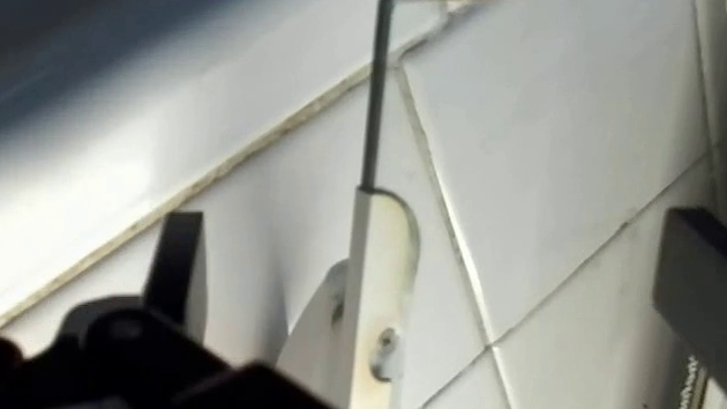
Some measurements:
Which one is more in the foreground, the surface at [426, 208] or the surface at [15, 207]? Answer: the surface at [15, 207]
Tell me the distance from the viewpoint to the oven door @ [561, 95]. A rough figure will do. Say it as you would aloud. Answer: two hundred fifty millimetres
distance camera the surface at [428, 150]
A rough figure will do. Say it as you would aloud. Answer: two hundred twenty-four millimetres
Verify: the surface at [22, 120] has smaller depth from the camera than the surface at [645, 321]. Yes or no? Answer: yes
Give me the range from the camera to the surface at [61, 251]. A rough figure will do. Say it as you would aloud. Answer: one hundred sixty-eight millimetres
Measure the straight-line distance from the surface at [15, 207] to the oven door @ [561, 95]. A rough figure will do. Say it as you would aloud. Answer: one hundred fifty-eight millimetres
